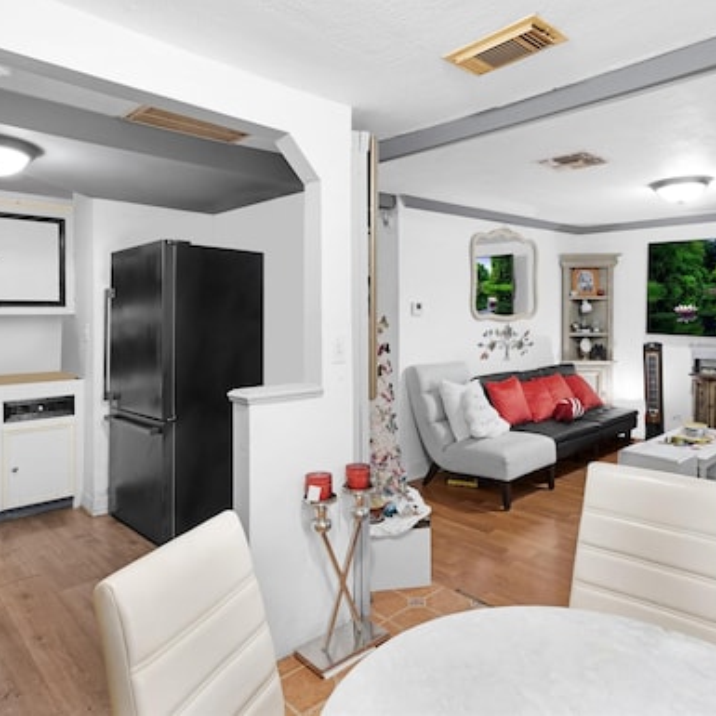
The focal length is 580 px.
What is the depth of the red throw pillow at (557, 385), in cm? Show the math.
Opposite edges: (550, 374), (564, 400)
Actual span ≈ 27.5 cm
Apparent span = √((564 − 550)² + (400 − 374)²) = 30 px
Depth = focal length × actual span ÷ apparent span = 580 × 27.5 ÷ 30 = 531.7 cm
